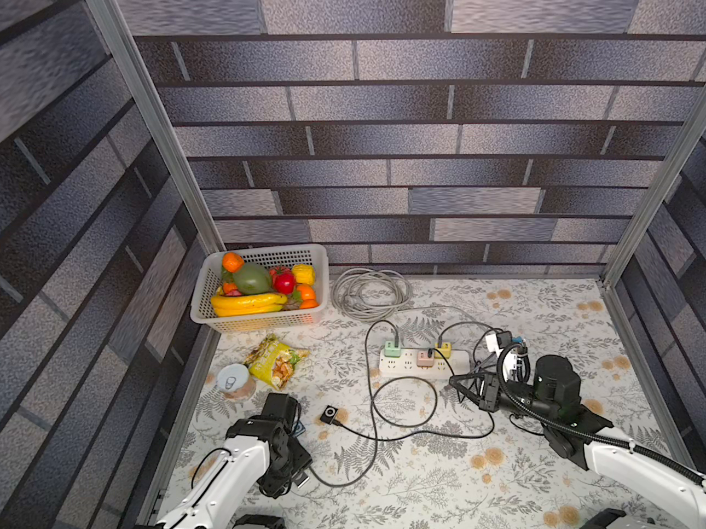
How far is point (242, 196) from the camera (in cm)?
105.3
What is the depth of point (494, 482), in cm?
84.8
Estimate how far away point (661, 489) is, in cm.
49.7
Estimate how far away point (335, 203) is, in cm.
108.2
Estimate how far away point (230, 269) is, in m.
1.115
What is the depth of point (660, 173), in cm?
98.9
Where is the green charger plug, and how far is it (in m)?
(391, 351), 0.989 m
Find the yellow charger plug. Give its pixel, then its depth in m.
(446, 348), 0.983 m
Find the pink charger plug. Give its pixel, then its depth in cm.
(424, 362), 98.7 cm
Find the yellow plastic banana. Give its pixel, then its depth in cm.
(226, 304), 106.5 cm
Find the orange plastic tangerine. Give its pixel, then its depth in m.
(232, 262), 1.104 m
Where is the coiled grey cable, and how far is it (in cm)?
(368, 295), 119.4 cm
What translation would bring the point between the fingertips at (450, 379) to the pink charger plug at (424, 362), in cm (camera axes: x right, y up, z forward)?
-3.6, 0.8, 21.5
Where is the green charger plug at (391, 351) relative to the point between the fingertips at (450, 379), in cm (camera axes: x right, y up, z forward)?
-12.0, 3.5, 21.8
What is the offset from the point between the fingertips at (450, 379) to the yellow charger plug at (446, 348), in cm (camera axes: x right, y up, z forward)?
1.7, 4.2, 21.2
